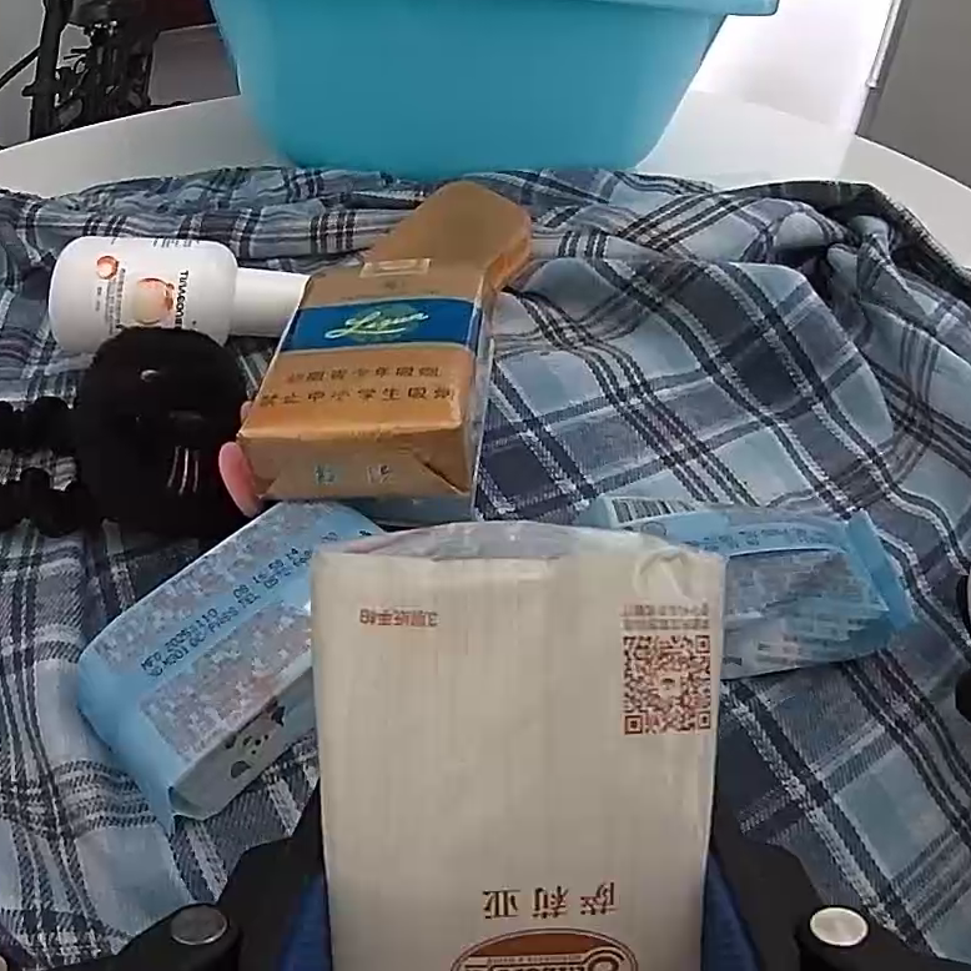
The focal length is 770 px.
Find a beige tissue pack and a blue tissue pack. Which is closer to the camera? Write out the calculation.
Beige tissue pack: at (517, 692), depth ≈ 9.1 cm
Blue tissue pack: at (808, 589), depth ≈ 17.2 cm
Comparison: 9.1 < 17.2
Answer: beige tissue pack
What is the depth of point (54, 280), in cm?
19.3
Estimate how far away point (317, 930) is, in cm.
8.3
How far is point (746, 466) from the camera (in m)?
0.228
